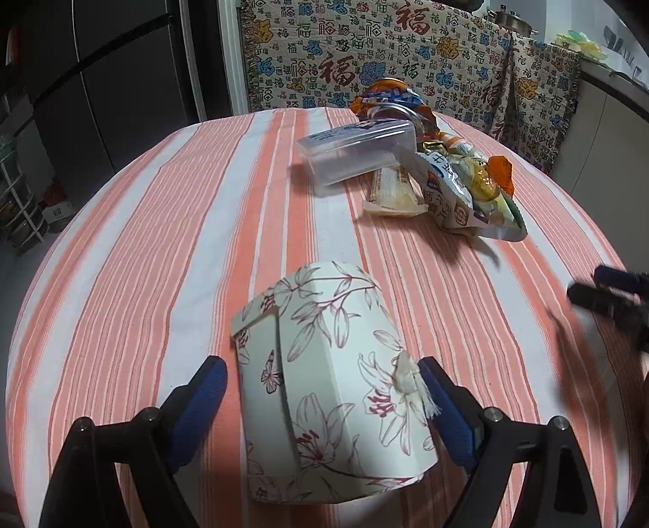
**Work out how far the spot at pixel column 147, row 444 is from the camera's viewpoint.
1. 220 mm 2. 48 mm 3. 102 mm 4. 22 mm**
2

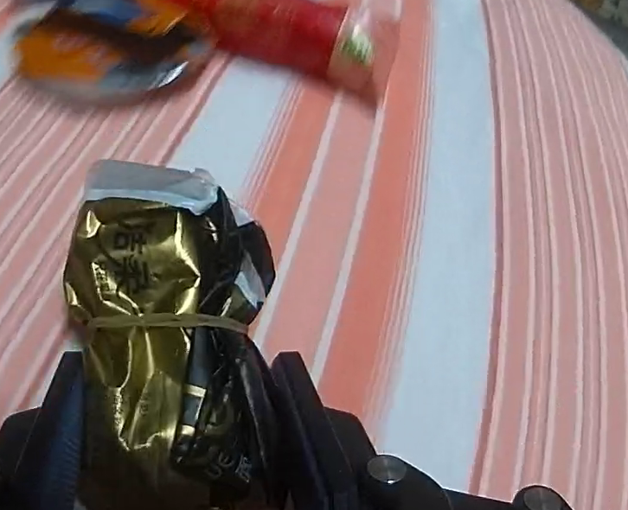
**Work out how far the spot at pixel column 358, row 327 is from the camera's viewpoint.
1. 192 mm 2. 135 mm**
2

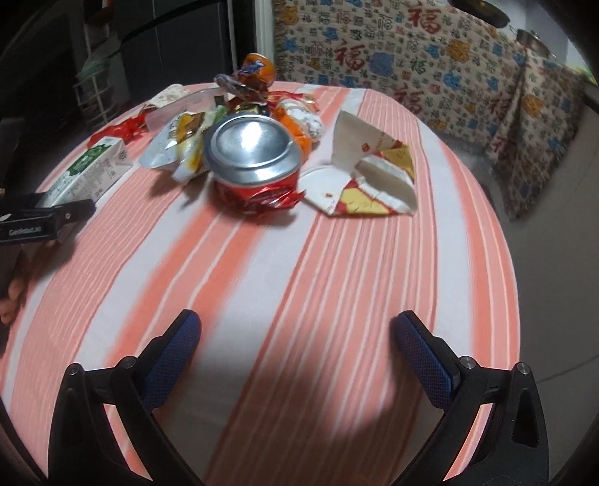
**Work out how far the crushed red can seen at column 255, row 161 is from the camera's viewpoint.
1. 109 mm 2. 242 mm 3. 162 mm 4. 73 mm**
1

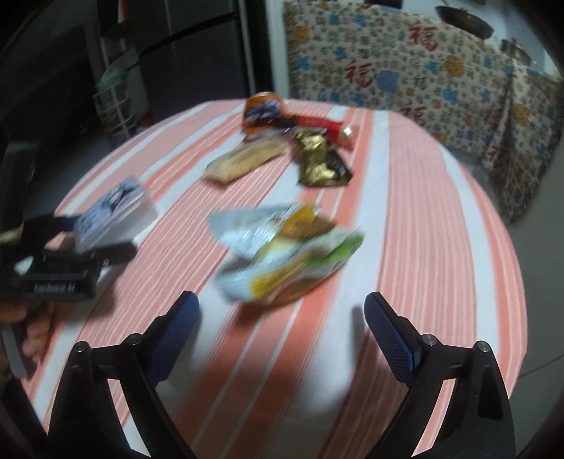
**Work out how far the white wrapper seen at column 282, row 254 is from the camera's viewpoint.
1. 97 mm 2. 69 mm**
1

